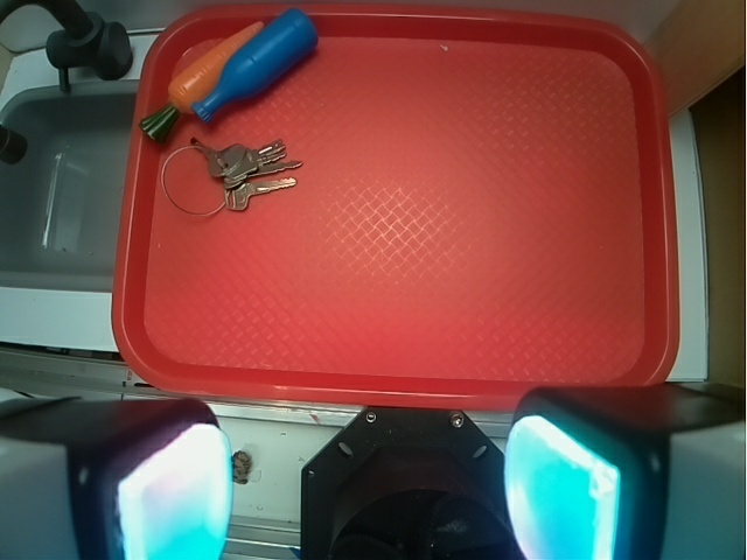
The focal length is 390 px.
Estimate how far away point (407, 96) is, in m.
0.30
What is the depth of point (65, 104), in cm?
33.0
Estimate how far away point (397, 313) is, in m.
0.29
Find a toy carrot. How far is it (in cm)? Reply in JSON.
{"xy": [201, 72], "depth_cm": 28.3}
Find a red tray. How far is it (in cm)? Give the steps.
Position in the image: (466, 232)
Edges: (125, 196), (674, 216)
Size in the image = √((674 - 125)² + (216 - 196)²) = 549 px
Real size ≈ 42.1 cm
Depth = focal length × real size / size in the image = 390 × 42.1 / 549 = 29.9 cm
